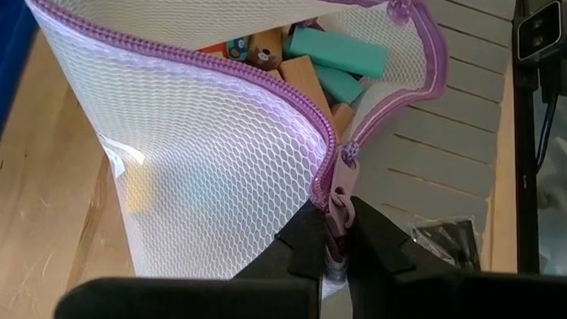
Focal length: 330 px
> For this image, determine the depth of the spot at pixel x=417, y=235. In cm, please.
27.9cm.
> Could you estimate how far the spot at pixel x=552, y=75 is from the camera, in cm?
29.6cm.
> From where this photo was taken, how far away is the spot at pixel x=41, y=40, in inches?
11.3in.
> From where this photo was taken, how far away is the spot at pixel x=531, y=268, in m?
0.282m.
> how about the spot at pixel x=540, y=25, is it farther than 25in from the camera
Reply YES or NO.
NO.
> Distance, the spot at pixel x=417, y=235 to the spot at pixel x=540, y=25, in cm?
23.5cm.
